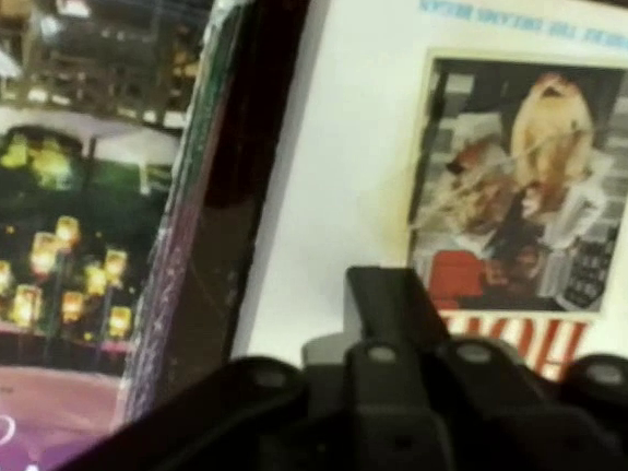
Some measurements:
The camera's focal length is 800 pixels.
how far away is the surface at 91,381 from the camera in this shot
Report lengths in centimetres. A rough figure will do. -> 17 cm
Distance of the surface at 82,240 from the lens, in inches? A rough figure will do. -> 6 in
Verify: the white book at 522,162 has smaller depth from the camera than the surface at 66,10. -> no
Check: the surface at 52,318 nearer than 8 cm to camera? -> no
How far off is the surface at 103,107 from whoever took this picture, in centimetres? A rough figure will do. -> 15 cm
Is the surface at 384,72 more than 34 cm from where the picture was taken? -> no
